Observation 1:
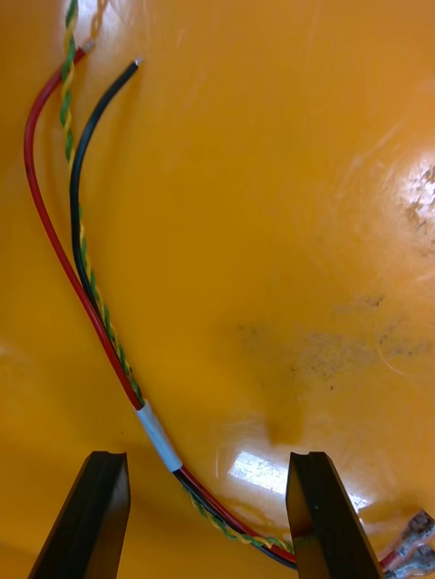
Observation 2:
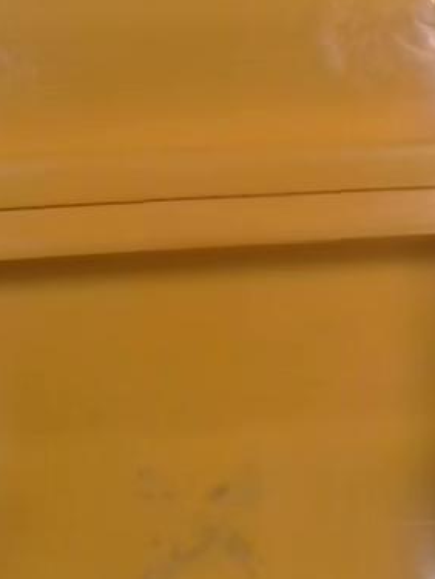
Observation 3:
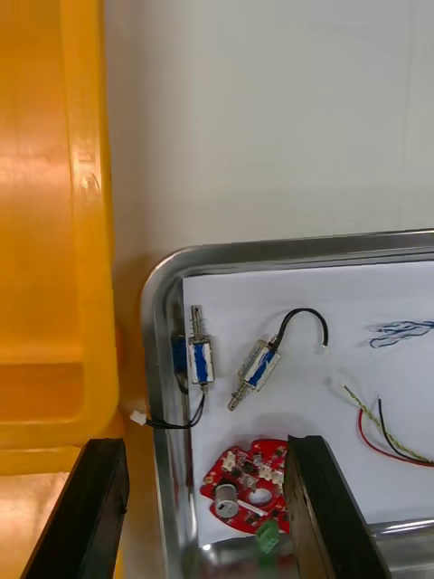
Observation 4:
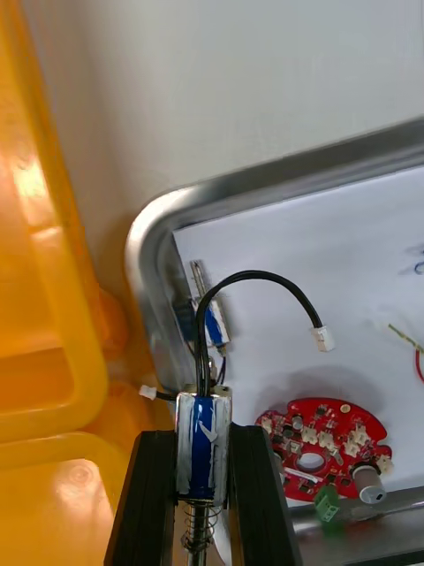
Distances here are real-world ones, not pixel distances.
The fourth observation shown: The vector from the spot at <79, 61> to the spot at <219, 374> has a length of 202 mm.
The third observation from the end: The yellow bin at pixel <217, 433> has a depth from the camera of 269 mm.
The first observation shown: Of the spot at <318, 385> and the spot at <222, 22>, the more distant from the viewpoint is the spot at <318, 385>.
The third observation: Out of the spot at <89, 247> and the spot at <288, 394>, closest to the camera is the spot at <89, 247>.
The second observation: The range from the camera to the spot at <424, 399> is 274 mm.
